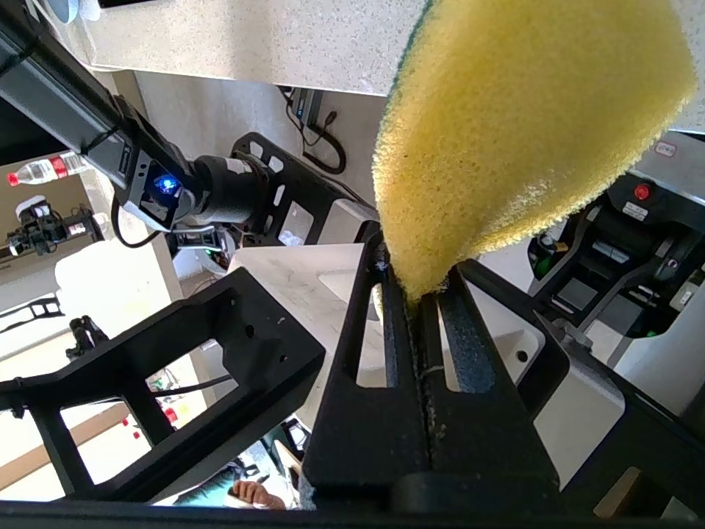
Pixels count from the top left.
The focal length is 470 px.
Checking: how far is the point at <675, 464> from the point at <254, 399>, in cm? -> roughly 32.5 cm
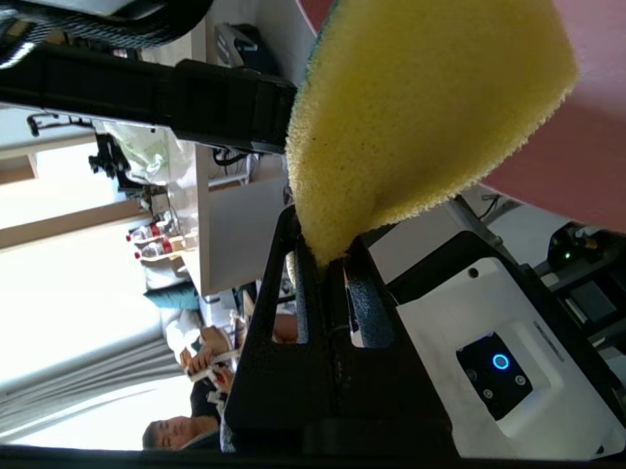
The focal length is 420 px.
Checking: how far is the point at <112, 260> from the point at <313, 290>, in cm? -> roughly 394.5 cm
